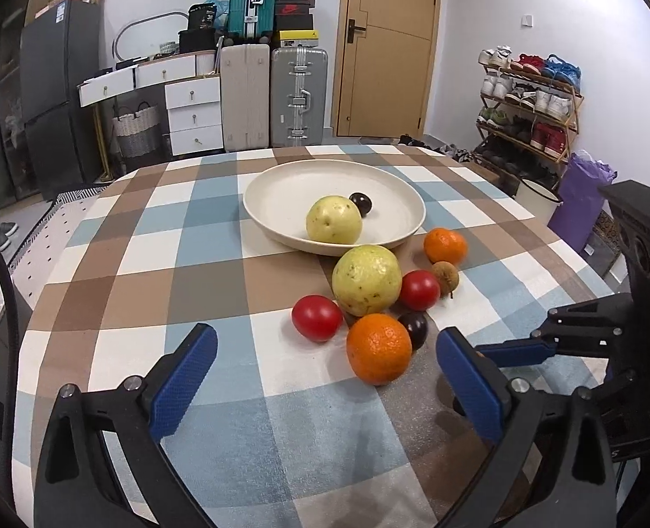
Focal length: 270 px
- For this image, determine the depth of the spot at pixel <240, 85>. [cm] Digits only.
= 125.3
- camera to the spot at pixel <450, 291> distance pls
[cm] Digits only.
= 20.1
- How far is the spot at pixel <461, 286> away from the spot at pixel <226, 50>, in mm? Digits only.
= 1639
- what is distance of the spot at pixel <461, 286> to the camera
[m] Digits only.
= 0.219
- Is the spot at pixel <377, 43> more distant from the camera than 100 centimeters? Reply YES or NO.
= YES.
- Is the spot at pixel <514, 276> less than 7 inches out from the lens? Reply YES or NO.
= NO.
